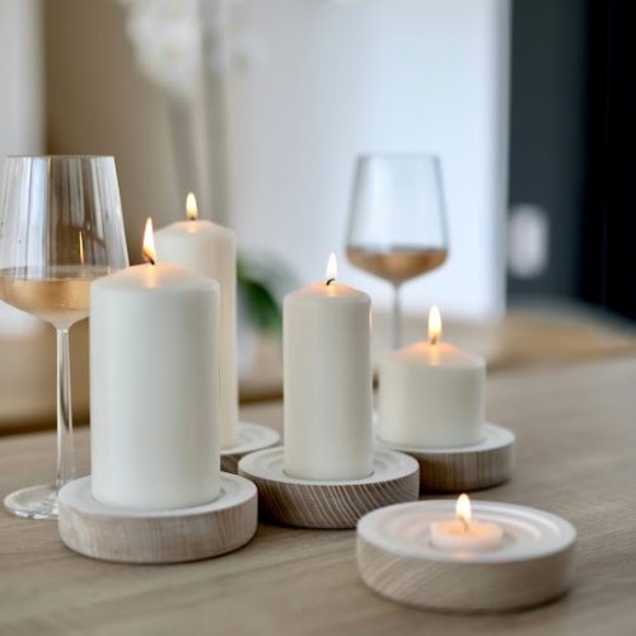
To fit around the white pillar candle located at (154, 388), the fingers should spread 6.8 cm.
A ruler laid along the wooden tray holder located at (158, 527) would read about 10.8 cm.
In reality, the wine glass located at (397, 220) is 7.4 cm wide.
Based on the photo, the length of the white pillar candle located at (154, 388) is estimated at 14.3 cm.
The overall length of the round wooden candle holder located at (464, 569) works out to 10.9 cm.
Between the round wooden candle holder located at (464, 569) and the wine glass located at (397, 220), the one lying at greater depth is the wine glass.
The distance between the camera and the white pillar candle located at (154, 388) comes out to 98.8 cm.
